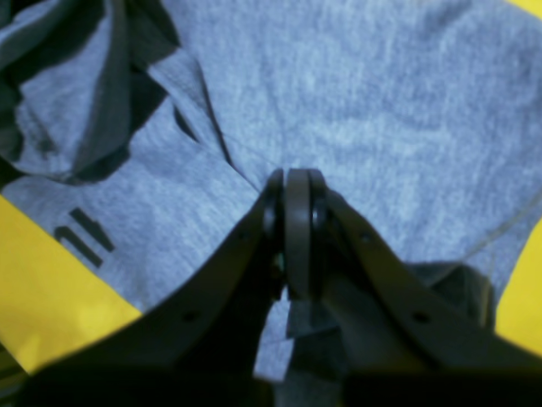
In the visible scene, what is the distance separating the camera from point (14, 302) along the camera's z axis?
0.673ft

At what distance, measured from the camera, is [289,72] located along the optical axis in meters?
0.14

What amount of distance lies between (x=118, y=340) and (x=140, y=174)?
0.12 meters

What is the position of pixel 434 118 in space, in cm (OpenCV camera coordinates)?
(6.5, -3.4, 11.7)

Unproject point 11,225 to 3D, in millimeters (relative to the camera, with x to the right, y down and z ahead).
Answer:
(-163, 14, 211)

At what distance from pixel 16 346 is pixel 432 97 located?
268 millimetres

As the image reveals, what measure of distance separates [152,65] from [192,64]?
20mm

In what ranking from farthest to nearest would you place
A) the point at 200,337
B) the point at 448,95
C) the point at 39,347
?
the point at 39,347, the point at 448,95, the point at 200,337

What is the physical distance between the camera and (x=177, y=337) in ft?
0.18

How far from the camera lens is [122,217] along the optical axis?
0.544ft

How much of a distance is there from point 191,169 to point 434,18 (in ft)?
0.41

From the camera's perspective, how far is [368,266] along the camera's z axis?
0.07m

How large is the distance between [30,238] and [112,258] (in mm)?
75

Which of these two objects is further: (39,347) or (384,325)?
(39,347)

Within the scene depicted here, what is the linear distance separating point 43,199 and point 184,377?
0.18 metres

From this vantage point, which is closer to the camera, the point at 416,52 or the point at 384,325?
the point at 384,325

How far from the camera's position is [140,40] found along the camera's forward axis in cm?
16.3

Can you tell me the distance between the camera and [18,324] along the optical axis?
20.3 cm

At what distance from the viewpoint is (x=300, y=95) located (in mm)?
138

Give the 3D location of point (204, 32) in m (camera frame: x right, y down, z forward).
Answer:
(-0.032, -0.084, 0.156)

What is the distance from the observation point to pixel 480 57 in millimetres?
111

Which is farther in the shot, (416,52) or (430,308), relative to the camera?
(416,52)

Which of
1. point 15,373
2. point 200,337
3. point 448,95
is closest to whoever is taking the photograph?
point 200,337
